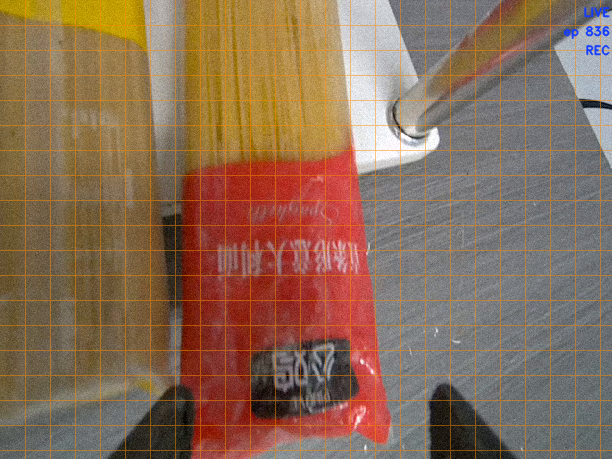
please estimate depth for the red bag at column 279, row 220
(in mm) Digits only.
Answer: 145
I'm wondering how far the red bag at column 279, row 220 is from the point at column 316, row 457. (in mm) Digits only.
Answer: 147
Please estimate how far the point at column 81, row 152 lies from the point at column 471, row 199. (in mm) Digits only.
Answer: 290
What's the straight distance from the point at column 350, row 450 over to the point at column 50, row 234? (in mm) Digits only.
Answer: 195
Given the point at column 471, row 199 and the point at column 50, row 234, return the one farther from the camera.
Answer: point at column 471, row 199
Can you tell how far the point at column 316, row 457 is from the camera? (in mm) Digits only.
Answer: 226
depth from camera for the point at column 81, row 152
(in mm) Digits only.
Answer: 131
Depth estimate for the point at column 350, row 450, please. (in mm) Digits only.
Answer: 235
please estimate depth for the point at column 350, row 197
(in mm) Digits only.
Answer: 166
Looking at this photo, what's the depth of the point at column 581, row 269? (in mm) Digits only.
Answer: 353
